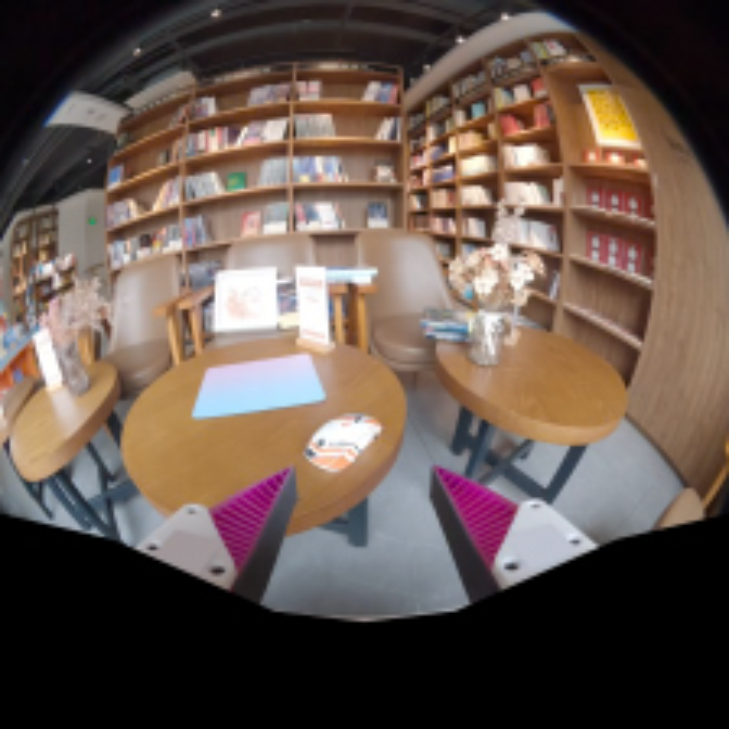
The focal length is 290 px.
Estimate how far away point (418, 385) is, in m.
1.489
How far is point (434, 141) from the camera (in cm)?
276.5
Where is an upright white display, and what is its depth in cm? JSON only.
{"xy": [248, 301], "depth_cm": 115.3}
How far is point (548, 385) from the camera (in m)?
0.550
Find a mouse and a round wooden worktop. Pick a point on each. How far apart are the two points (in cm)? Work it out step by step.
Mouse: at (343, 440), depth ≈ 38.0 cm
Round wooden worktop: at (180, 457), depth ≈ 35.8 cm
Difference in the image plane ≈ 26.1 cm
Depth difference = 38.0 − 35.8 = 2.2 cm
Distance = √(difference in the image plane² + depth difference²) = √(26.1² + 2.2²) = 26.2 cm
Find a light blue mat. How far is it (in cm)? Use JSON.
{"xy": [258, 385], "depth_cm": 55.5}
